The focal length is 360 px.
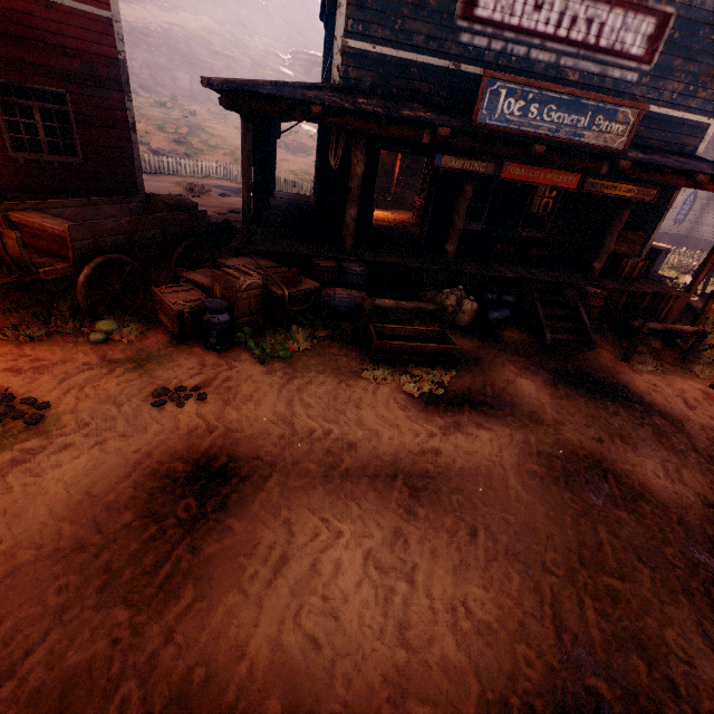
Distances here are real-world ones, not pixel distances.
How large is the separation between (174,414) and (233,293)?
7.23 feet

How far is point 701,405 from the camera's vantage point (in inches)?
257

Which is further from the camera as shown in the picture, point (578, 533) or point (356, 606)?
point (578, 533)

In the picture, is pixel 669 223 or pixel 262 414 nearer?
pixel 262 414

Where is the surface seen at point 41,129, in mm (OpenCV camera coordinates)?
(-7628, -5495, 8641)

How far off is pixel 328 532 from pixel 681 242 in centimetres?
3757

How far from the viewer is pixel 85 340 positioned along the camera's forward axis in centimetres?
555

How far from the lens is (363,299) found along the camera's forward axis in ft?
20.7

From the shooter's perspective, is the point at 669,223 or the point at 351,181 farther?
the point at 669,223

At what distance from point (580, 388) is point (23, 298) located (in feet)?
32.6

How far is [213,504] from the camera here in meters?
3.47

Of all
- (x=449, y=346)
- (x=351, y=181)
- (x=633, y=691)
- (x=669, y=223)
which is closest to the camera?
(x=633, y=691)

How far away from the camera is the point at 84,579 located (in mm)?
2773

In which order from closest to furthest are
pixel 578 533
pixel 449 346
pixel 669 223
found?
pixel 578 533, pixel 449 346, pixel 669 223

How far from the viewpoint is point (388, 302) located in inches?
252

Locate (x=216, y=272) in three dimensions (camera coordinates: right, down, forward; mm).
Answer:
(-2309, -1389, 5887)

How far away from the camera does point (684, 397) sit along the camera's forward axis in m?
6.74

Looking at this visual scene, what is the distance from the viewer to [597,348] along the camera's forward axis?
821 centimetres

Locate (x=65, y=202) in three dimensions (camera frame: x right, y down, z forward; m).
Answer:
(-5.19, -2.75, 6.36)

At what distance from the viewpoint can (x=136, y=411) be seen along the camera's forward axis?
4.41 m

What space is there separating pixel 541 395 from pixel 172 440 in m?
5.61

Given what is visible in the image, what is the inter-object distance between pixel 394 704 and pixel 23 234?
7.94 meters

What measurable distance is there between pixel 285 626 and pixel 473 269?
8092 mm
